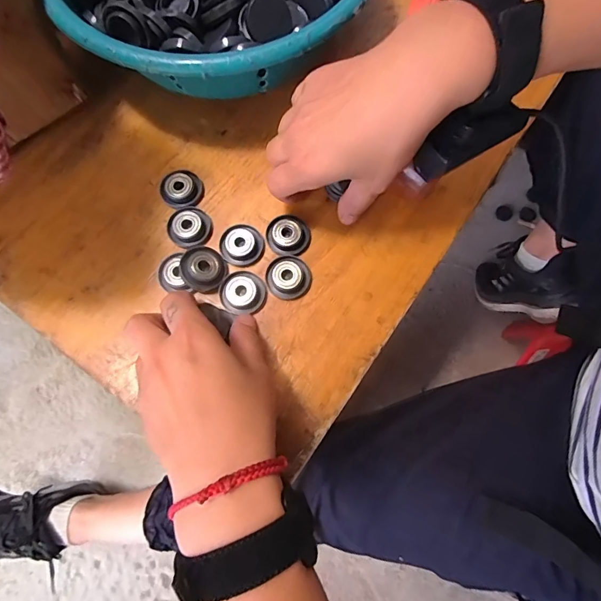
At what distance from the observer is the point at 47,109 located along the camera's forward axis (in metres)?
0.335

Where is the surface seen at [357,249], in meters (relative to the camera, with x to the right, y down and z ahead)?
(0.044, -0.040, 0.316)

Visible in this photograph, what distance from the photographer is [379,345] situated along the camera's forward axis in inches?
11.76

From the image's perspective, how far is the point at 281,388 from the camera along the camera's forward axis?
290mm

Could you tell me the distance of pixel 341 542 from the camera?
49.6cm

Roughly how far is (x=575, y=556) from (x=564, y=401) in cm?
13.7

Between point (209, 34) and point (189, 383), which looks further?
point (209, 34)

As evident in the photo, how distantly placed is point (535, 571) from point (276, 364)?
328 millimetres

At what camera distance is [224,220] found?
0.323m

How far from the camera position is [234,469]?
0.630 ft

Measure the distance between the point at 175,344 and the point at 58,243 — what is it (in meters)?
0.167

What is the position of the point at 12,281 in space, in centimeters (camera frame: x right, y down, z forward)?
(-21.6, -1.5, 31.5)

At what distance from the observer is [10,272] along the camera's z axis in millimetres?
318

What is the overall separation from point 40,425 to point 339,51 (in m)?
0.785

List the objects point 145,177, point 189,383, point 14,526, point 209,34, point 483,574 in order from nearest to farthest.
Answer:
point 189,383 → point 209,34 → point 145,177 → point 483,574 → point 14,526

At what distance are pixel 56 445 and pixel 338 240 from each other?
0.702 m

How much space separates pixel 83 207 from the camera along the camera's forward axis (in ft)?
1.089

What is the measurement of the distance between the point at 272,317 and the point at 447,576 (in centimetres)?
37.9

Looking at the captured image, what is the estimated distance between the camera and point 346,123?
0.219 m

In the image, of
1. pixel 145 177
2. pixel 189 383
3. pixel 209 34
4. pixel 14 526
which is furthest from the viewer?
pixel 14 526

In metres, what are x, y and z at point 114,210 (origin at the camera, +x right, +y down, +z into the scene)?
(-0.148, -0.072, 0.328)

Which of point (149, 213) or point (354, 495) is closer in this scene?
point (149, 213)

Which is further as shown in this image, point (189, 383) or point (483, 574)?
point (483, 574)
